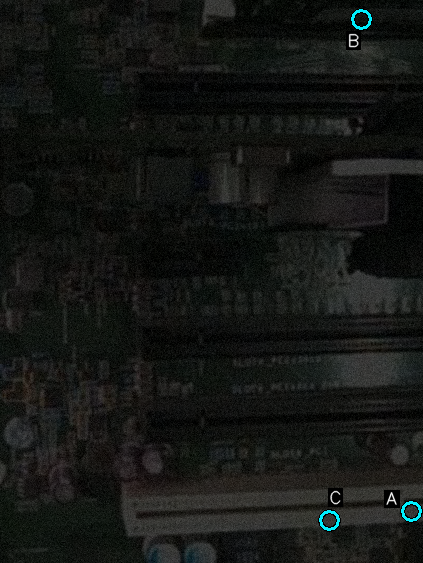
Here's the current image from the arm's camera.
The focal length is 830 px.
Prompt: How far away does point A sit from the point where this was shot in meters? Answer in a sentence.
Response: The range from the camera to point A is 0.211 m.

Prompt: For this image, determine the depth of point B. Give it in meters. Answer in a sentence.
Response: The camera is separated from point B by 0.206 m.

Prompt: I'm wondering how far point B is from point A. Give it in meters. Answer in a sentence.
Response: Taking depth into account, point A and point B are 0.122 m apart.

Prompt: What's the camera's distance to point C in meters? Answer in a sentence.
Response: From where the picture was taken, point C is about 0.208 m away.

